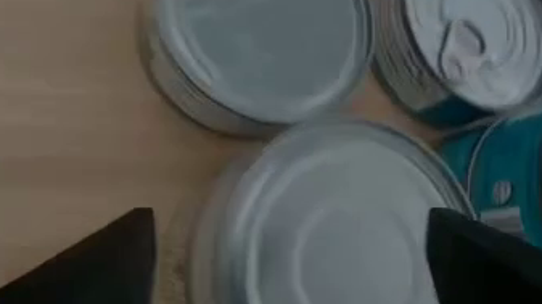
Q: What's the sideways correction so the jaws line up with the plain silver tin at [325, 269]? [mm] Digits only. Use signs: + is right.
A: +12
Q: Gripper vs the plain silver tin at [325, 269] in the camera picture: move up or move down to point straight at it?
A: down
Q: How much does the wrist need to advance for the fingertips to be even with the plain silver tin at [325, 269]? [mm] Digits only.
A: 21
